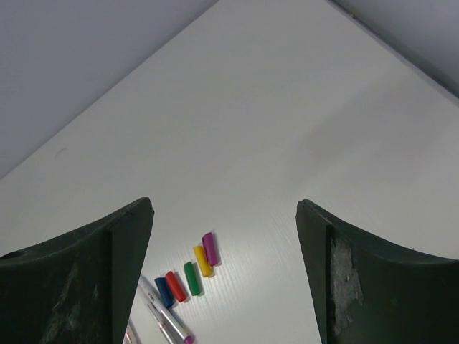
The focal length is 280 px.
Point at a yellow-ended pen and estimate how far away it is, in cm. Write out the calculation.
Pixel: (206, 269)
Edges: (198, 246), (208, 276)
Apparent size = sqrt((208 - 198)^2 + (276 - 246)^2) = 32 px
Physical size ≈ 4.0 cm
Depth = focal length * physical size / apparent size = 280 * 4.0 / 32 = 35.0 cm
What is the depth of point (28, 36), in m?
0.494
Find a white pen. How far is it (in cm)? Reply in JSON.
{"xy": [145, 287], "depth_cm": 39.2}
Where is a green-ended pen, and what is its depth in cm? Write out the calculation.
Pixel: (193, 284)
Edges: (187, 263), (196, 294)
Apparent size = sqrt((196 - 187)^2 + (294 - 263)^2) = 32 px
Physical size ≈ 4.1 cm
Depth = focal length * physical size / apparent size = 280 * 4.1 / 32 = 35.9 cm
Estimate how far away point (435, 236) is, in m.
0.274
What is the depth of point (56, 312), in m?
0.068
